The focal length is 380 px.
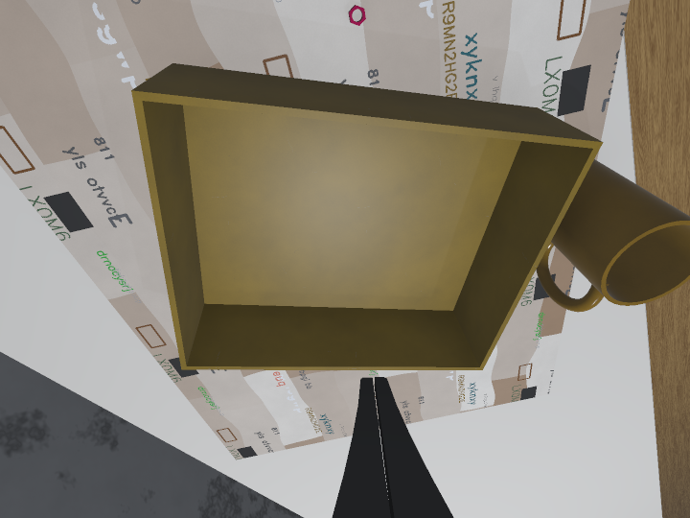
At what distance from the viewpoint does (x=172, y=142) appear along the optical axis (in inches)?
9.31

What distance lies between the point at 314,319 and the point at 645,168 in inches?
46.74

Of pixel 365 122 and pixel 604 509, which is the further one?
pixel 604 509

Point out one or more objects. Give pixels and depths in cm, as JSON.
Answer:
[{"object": "nut", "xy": [362, 16], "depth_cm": 23.4}, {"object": "bin", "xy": [347, 218], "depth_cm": 31.8}, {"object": "mug", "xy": [611, 229], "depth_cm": 23.5}]

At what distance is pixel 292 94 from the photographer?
217mm

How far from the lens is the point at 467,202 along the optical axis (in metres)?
0.321

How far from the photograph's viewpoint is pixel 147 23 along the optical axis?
0.228 m

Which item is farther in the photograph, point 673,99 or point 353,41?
point 673,99

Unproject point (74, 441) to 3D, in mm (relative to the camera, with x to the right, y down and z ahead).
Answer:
(-381, 257, 535)

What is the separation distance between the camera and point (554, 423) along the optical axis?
56.8 cm

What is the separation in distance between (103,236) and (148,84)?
0.166m

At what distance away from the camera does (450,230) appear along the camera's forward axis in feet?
1.103

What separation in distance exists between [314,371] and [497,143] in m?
0.303

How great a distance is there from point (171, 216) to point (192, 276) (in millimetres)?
76

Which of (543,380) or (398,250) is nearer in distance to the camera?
(398,250)

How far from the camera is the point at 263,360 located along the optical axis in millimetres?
313

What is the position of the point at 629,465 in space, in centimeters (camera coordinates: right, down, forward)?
(51.3, 37.3, 68.6)

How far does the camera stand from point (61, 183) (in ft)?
0.918
